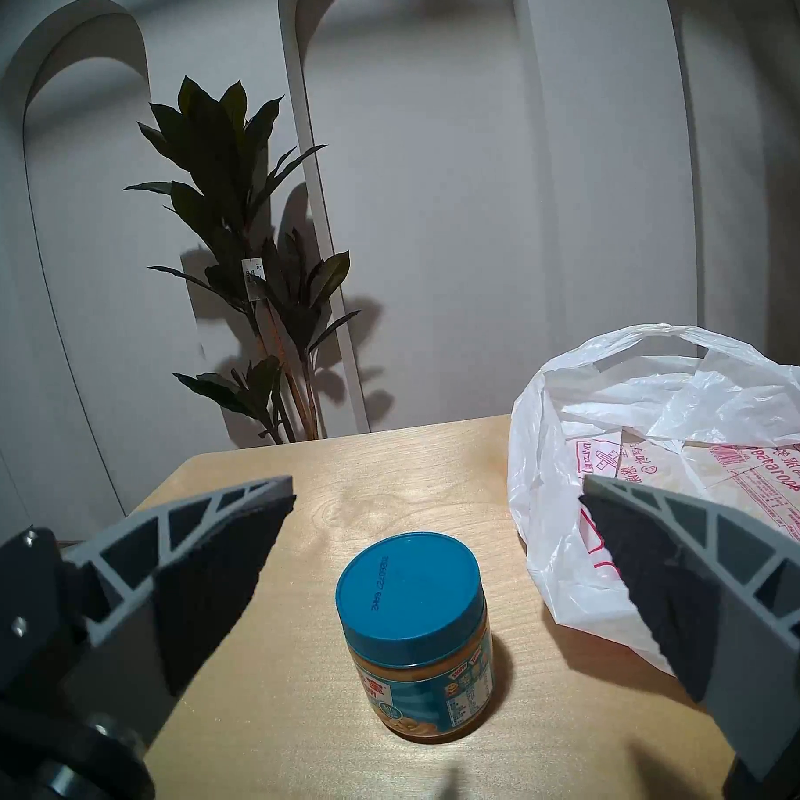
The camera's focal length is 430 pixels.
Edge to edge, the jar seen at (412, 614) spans 7 cm.
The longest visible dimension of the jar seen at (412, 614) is 11 cm.
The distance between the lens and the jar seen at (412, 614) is 19 cm.
